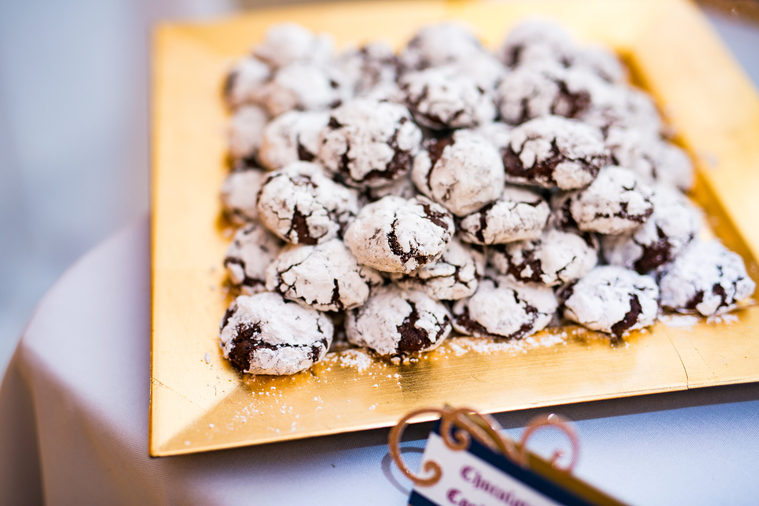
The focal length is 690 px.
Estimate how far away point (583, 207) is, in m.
0.299
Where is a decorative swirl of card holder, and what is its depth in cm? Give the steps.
Pixel: (483, 435)
Edge pixels: (388, 441), (577, 439)
Size in pixels = √((577 - 388)² + (441 - 439)²) = 189 px
Physical size ≈ 6.1 cm
Distance = focal length × physical size / size in pixels = 690 × 6.1 / 189 = 22.3 cm
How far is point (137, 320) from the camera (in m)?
0.322
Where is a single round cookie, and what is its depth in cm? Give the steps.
Pixel: (321, 277)
Edge pixels: (266, 269), (380, 283)
Size in pixels = √((380 - 266)² + (283 - 269)²) = 115 px
Physical size ≈ 4.9 cm
Distance = focal length × physical size / size in pixels = 690 × 4.9 / 115 = 29.4 cm
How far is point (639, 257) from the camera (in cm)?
31.3
